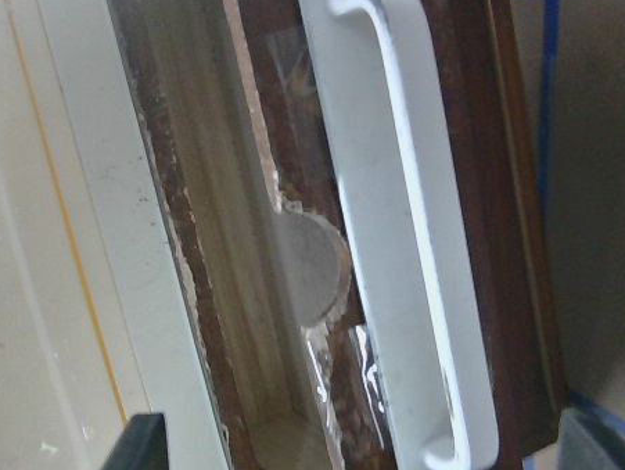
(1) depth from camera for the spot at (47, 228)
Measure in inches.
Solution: 11.3in.
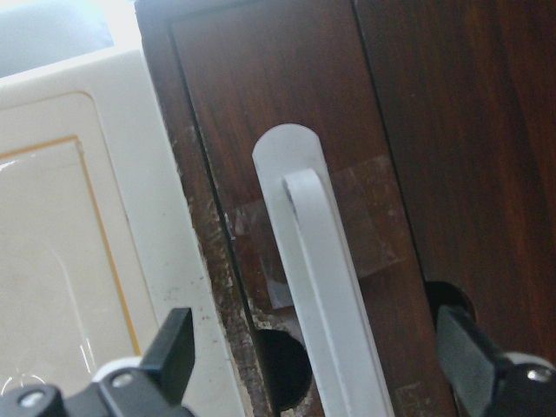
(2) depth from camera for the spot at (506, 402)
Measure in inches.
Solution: 3.1in.
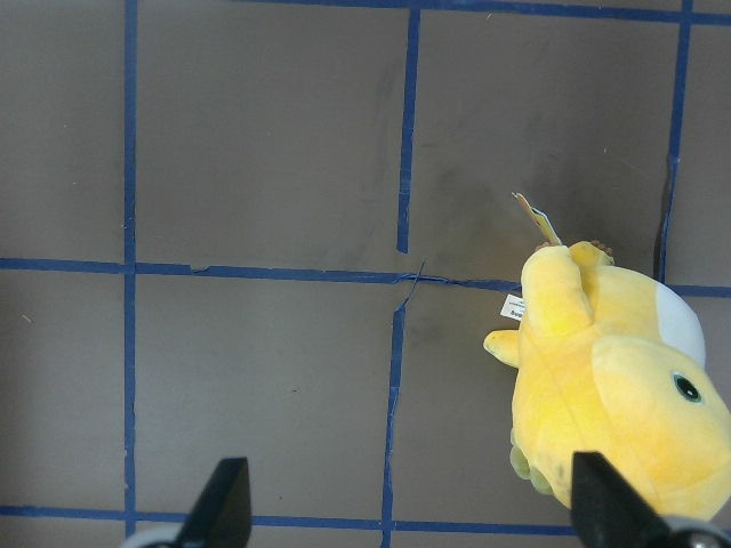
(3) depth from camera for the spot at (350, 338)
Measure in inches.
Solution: 18.8in.
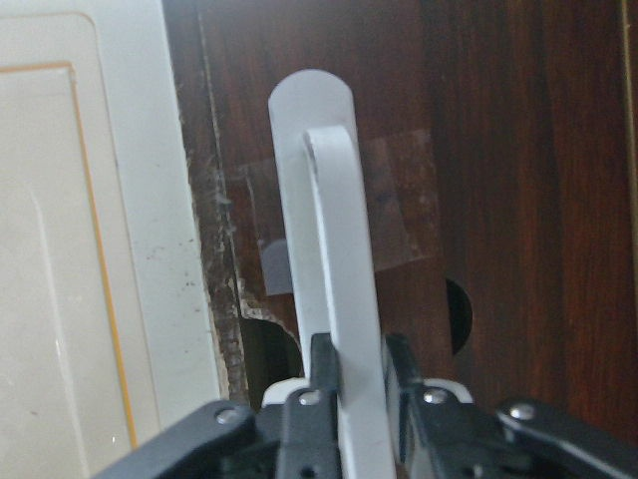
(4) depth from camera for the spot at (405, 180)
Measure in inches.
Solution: 7.7in.
